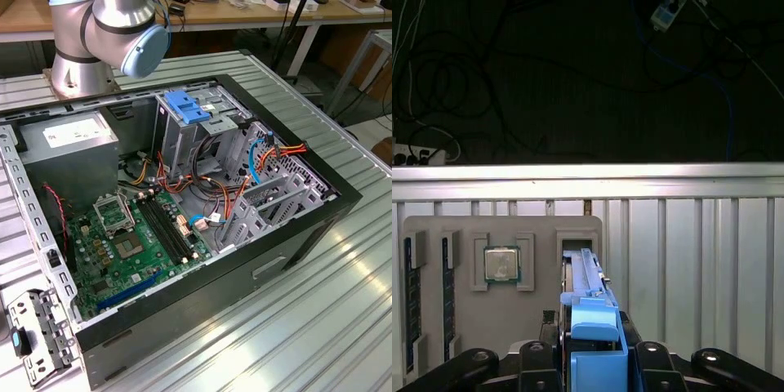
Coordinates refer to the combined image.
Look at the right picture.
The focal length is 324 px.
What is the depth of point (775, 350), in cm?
35.5
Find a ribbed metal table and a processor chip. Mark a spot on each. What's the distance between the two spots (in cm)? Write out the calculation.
Ribbed metal table: at (716, 278), depth ≈ 35.1 cm
Processor chip: at (502, 265), depth ≈ 32.5 cm
Gap across the image ≈ 22.9 cm
Depth gap = 35.1 - 32.5 = 2.6 cm
Straight-line distance = √(gap across the image² + depth gap²) = √(22.9² + 2.6²) = 23.0 cm
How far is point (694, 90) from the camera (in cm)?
116.9
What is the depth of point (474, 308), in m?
0.338
